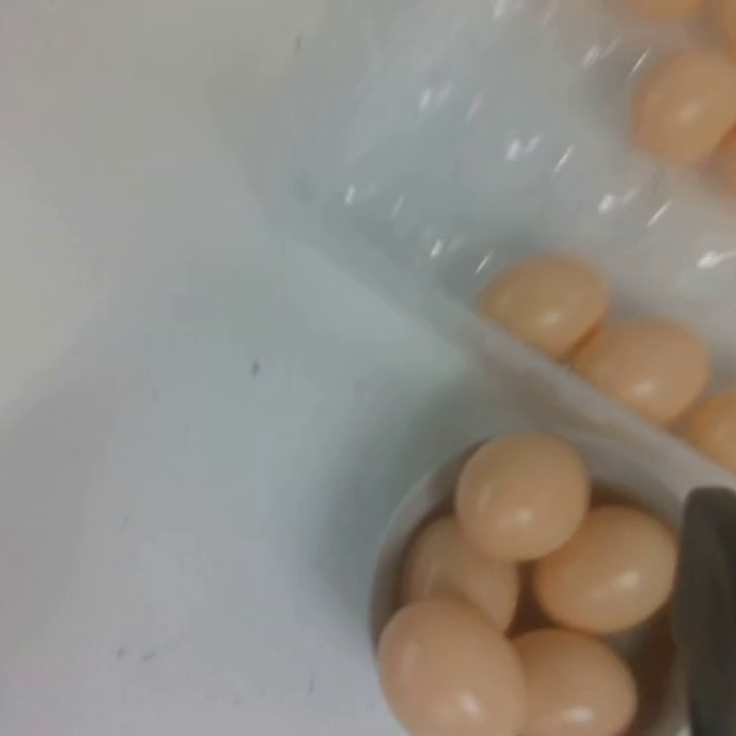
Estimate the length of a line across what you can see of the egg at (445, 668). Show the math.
Physical size ~ 4.7 cm
Edges: (379, 668), (522, 668)
Size in pixels = 522 - 379 = 143 px
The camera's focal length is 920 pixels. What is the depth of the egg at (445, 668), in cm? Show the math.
Depth = focal length * physical size / size in pixels = 920 * 4.7 / 143 = 30.2 cm
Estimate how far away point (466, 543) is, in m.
0.330
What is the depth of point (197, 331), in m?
0.425
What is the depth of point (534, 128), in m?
0.420
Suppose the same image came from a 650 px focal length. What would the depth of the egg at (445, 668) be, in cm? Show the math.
Depth = focal length * physical size / size in pixels = 650 * 4.7 / 143 = 21.4 cm
